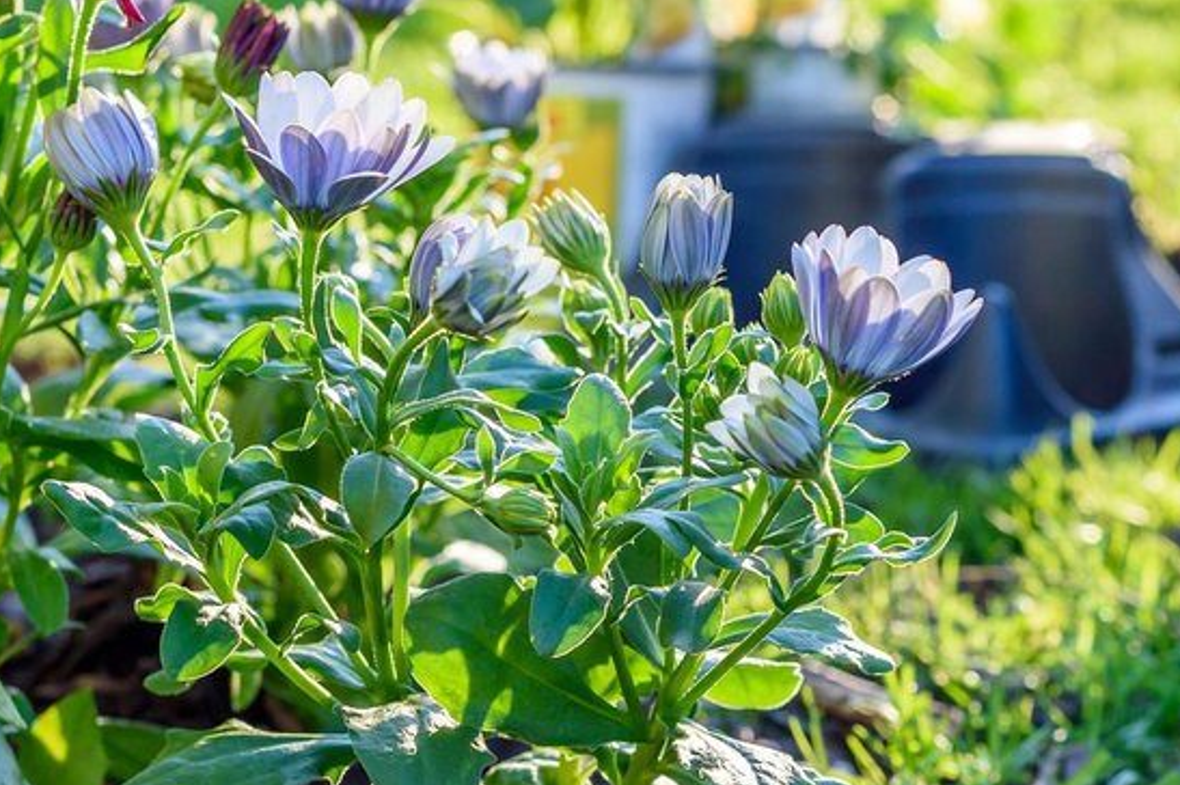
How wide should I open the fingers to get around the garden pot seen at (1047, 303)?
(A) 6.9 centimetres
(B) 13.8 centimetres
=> (B) 13.8 centimetres
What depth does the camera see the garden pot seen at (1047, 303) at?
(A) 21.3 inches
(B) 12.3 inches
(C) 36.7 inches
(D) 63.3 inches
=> (D) 63.3 inches
